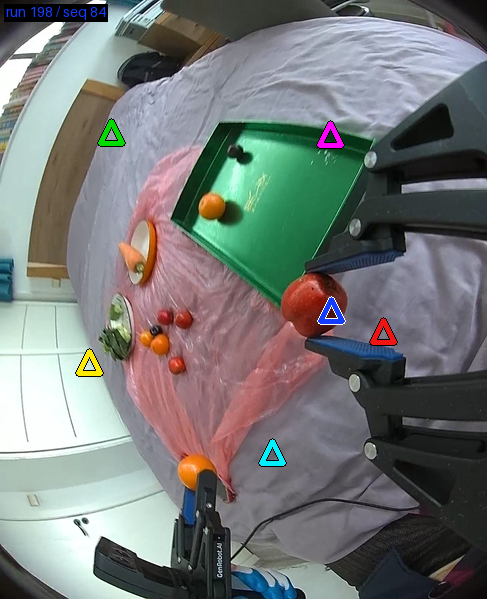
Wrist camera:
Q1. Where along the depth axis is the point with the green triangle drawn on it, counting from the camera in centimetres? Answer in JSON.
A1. {"value_cm": 86.4}

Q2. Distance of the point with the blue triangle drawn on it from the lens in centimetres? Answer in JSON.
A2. {"value_cm": 10.4}

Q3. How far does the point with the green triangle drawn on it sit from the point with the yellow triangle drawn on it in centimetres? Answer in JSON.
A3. {"value_cm": 146.2}

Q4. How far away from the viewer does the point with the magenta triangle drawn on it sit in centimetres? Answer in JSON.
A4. {"value_cm": 21.0}

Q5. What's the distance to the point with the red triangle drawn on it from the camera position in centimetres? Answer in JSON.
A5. {"value_cm": 20.5}

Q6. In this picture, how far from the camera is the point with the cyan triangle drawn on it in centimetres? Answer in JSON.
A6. {"value_cm": 29.1}

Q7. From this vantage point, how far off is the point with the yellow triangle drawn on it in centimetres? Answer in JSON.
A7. {"value_cm": 124.2}

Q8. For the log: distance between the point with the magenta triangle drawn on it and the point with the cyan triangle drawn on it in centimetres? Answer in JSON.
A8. {"value_cm": 43.7}

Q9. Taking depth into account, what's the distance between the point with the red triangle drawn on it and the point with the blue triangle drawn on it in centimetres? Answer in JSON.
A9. {"value_cm": 14.1}

